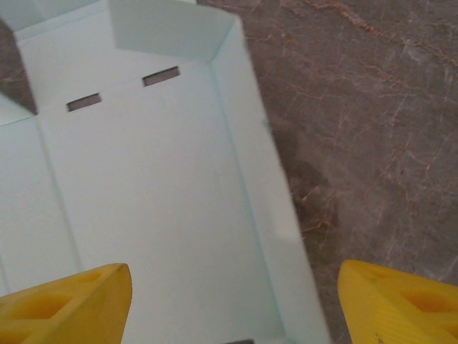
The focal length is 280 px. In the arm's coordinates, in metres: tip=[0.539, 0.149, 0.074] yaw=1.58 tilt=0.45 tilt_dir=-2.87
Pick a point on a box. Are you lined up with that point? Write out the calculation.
Box: pixel (144, 166)
Where the gripper would land: (245, 236)
Error right in the picture ≈ -0.054 m
Error up in the picture ≈ 0.035 m
Picture right, in the arm's axes = (cos(yaw), sin(yaw)) = (cos(1.58), sin(1.58)) = (-0.009, 1.000)
Picture up, in the arm's axes = (-sin(yaw), cos(yaw)) = (-1.000, -0.009)
Move = error right · picture right + error up · picture up = -0.054 · (-0.009, 1.000) + 0.035 · (-1.000, -0.009) = (-0.035, -0.054) m
New position = tip + move = (0.539, 0.149) + (-0.035, -0.054) = (0.504, 0.095) m
Length of the move = √((-0.035)² + (-0.054)²) = 0.064 m
Lined up (within 0.02 m)? 0.064 ≥ 0.02, so no
